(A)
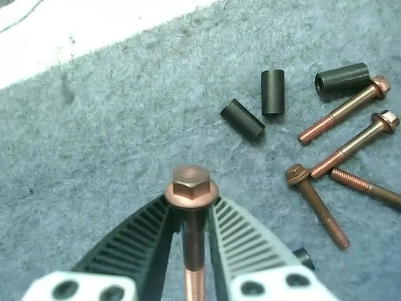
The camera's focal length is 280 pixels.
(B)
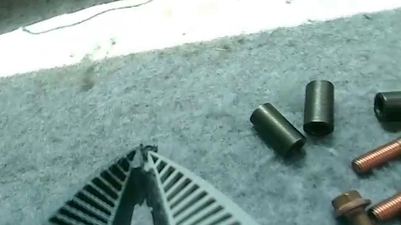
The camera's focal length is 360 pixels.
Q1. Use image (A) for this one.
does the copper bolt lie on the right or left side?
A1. Right.

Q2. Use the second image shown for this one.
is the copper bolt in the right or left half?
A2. Right.

